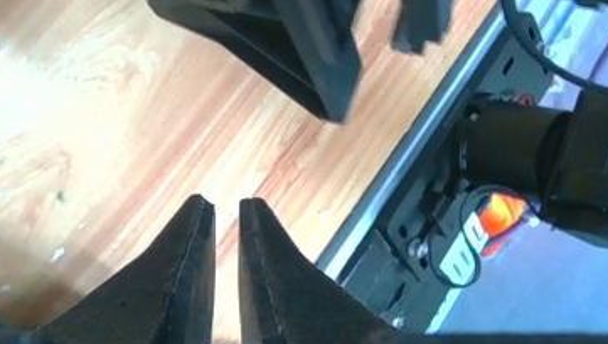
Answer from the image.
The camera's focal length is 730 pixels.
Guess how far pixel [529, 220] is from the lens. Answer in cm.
59.8 cm.
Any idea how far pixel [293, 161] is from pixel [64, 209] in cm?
13.8 cm.
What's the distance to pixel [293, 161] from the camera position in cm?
40.4 cm.
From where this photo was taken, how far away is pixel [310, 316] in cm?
8.6 cm.
